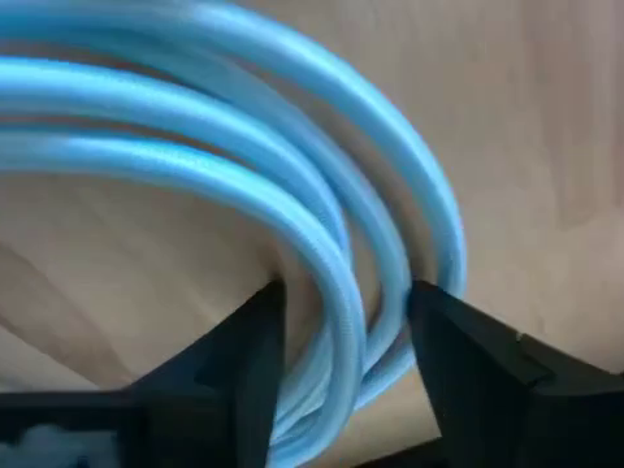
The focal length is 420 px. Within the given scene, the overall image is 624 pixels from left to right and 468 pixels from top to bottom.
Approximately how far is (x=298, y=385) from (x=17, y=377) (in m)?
0.079

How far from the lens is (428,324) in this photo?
0.095 meters

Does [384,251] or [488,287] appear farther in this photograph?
[488,287]

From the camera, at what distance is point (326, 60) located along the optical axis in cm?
7.2

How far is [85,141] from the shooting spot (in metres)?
0.071

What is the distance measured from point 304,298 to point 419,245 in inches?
1.24

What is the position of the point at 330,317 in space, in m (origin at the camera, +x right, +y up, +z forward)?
(0.004, -0.019, 0.098)

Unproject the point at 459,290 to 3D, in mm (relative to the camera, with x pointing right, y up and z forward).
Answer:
(37, -14, 106)

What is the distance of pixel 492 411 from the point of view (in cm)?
7.1

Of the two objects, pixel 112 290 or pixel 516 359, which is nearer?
pixel 516 359

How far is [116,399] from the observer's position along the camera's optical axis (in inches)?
1.39

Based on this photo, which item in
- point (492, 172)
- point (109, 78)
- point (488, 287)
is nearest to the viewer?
point (109, 78)

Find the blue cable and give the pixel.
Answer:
(293, 169)

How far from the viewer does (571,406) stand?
54 mm

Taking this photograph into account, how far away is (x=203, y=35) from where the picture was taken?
0.222 ft

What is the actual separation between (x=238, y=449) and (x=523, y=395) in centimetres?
4.2

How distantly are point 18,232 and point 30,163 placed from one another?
26 millimetres

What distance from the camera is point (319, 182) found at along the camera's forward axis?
0.085 meters
